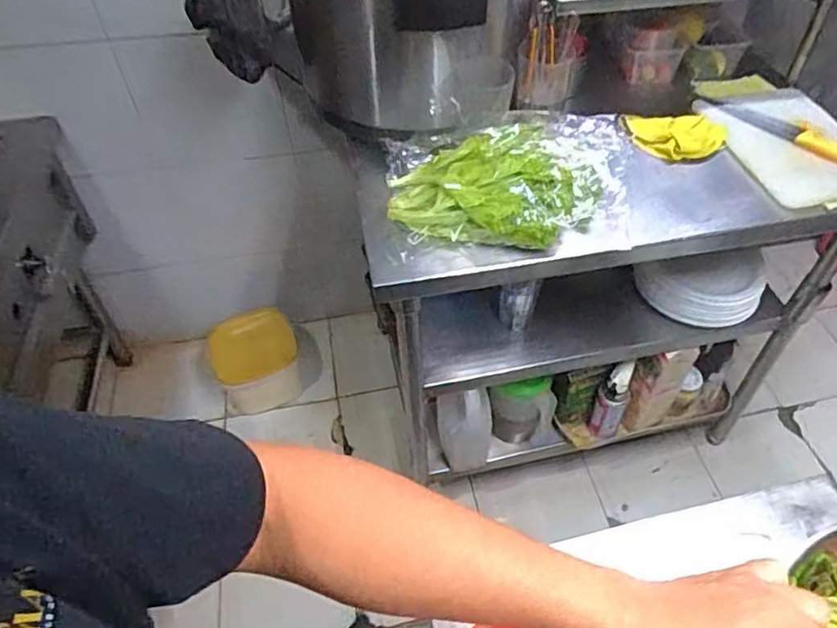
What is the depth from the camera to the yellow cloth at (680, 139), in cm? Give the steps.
Edges: (630, 138), (727, 136)
Actual size parallel to the image plane ≈ 16.7 cm
Size in the image = √((727 - 630)² + (138 - 136)²) = 97 px
Focal length ≈ 610 px
Distance from the camera = focal length × actual size / size in the image = 610 × 16.7 / 97 = 105.0 cm
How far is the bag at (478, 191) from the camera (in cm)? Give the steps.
Edges: (362, 221), (617, 178)
Actual size parallel to the image plane ≈ 38.2 cm
Size in the image = √((617 - 362)² + (221 - 178)²) = 259 px
Distance from the camera = focal length × actual size / size in the image = 610 × 38.2 / 259 = 90.0 cm
